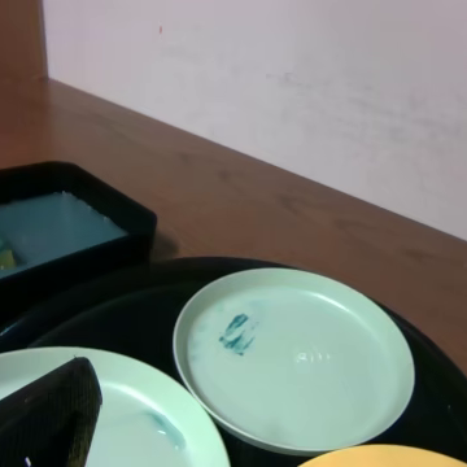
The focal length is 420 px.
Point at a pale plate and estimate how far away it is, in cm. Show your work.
Location: (292, 356)
Endpoints: (184, 307), (399, 414)
Size in the image = √((399 − 184)² + (414 − 307)²) = 240 px
Physical size ≈ 18.1 cm
Depth = focal length × physical size ÷ size in the image = 420 × 18.1 ÷ 240 = 31.7 cm
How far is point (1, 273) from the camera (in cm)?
35.9
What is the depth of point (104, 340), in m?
0.318
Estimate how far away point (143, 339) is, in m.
0.326
